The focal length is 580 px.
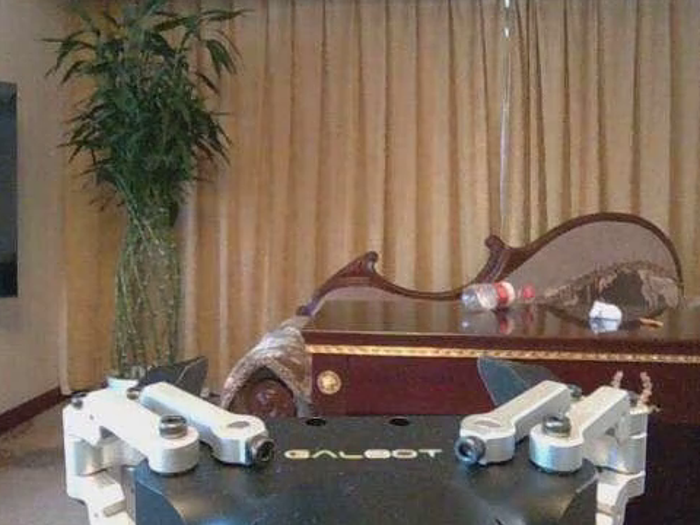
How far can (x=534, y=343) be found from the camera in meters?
1.069

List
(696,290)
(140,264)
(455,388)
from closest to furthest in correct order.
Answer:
(455,388) → (140,264) → (696,290)

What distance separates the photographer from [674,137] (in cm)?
314.5

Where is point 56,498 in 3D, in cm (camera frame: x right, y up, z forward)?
(-110.6, -88.7, 212.7)

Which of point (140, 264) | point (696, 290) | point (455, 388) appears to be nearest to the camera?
point (455, 388)

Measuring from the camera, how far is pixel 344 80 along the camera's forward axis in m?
3.173

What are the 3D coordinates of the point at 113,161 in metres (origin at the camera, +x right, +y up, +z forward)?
(-1.050, 0.449, 2.463)

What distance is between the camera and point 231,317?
10.696 ft

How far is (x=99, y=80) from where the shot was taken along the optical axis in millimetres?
2689

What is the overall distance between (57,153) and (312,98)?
150.0cm

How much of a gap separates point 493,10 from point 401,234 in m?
1.321

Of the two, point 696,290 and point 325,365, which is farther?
point 696,290

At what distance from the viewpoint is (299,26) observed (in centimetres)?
317.0

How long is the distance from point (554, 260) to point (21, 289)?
104.03 inches

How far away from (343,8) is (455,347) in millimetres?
2625

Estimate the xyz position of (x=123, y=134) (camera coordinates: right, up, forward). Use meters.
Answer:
(-0.983, 0.553, 2.407)

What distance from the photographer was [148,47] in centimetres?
255.8

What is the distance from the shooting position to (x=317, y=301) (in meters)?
2.646

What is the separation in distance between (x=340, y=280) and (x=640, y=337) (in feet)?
5.593

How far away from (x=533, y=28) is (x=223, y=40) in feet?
5.654

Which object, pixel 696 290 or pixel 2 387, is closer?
pixel 2 387

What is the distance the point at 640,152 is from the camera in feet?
10.336
